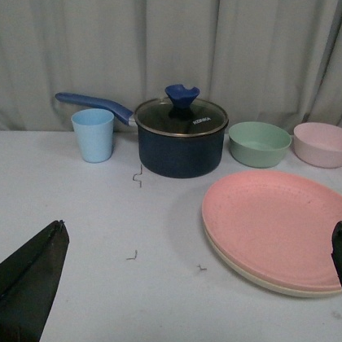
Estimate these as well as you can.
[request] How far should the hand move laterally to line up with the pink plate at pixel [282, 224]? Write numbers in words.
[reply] Sixteen centimetres to the right
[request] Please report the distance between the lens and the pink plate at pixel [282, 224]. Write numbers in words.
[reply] Forty-six centimetres
